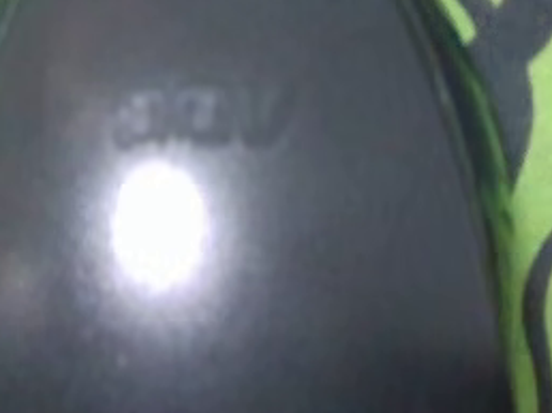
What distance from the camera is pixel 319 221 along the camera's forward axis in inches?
4.02

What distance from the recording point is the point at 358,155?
10.2 centimetres

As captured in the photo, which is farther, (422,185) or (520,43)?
(520,43)

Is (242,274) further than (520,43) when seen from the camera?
No

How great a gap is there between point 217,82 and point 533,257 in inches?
2.02

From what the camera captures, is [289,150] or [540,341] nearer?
[289,150]

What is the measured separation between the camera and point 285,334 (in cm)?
10.3

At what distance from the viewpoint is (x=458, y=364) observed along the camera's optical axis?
0.106 m

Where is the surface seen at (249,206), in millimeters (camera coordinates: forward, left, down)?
(101, 2, 0)

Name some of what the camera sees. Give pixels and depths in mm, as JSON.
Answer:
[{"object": "mouse", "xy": [212, 279], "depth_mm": 102}]

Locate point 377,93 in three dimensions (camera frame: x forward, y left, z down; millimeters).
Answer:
(103, -8, -9)

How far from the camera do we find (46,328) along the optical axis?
0.103m

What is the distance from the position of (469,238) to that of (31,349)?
0.119 ft

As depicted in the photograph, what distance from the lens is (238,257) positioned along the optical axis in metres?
0.102

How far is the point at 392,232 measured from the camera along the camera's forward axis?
0.104 m

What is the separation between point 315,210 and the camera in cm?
10.2
